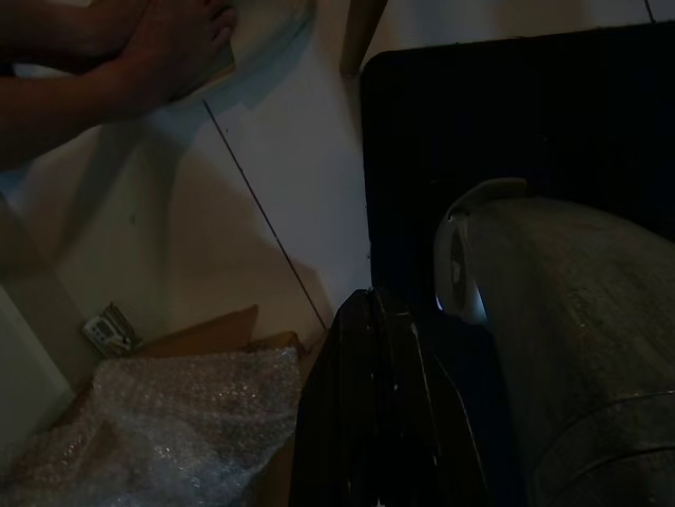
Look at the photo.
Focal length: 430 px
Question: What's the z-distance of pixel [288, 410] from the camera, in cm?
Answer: ~41.4 centimetres

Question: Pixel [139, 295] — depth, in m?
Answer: ~0.659 metres

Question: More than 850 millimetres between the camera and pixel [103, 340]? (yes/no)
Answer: no

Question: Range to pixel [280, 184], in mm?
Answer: ~611 millimetres

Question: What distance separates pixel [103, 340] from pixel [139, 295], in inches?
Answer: ~3.5 inches

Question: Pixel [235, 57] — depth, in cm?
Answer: ~55.1 centimetres

